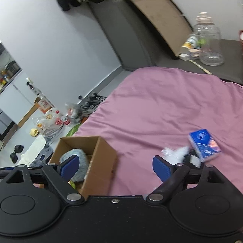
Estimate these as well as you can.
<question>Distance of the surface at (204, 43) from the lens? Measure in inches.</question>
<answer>~16.9 in</answer>
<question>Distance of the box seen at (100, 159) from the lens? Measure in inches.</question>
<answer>~11.8 in</answer>
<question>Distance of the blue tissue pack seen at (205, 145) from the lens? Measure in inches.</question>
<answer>~10.0 in</answer>
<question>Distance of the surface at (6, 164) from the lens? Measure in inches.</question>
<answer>~62.8 in</answer>
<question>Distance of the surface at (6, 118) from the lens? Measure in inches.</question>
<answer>~88.0 in</answer>
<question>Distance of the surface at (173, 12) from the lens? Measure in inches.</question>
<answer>~24.1 in</answer>
